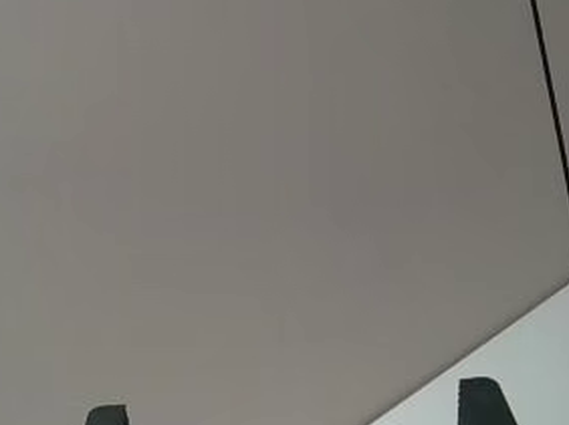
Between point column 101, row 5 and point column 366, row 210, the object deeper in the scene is point column 366, row 210.
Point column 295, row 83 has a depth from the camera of 15.1 in.
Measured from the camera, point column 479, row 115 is 17.7 in away.
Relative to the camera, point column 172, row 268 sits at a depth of 14.4 in.
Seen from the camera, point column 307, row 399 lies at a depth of 16.5 in.
